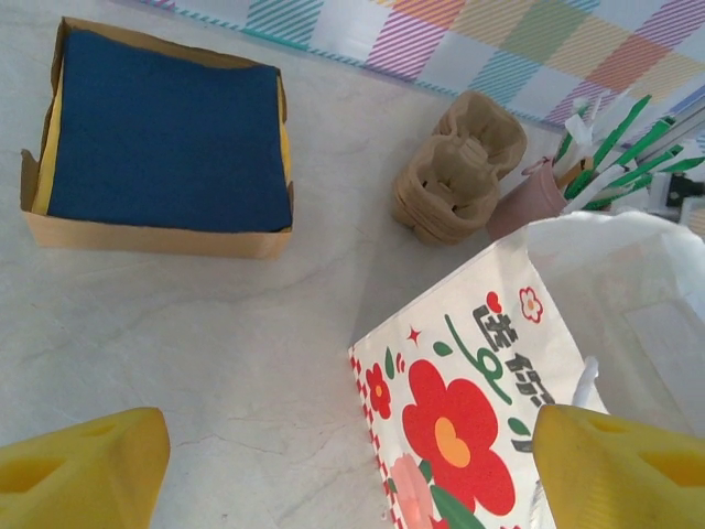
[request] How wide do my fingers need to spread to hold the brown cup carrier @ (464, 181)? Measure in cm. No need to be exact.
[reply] 10cm.
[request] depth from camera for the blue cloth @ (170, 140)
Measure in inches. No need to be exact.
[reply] 16in.
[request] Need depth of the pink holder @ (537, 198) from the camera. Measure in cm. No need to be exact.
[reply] 51cm.
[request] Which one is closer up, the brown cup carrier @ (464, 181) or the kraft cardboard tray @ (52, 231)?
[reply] The kraft cardboard tray.
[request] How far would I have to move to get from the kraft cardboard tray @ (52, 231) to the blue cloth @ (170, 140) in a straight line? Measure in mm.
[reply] 132mm.
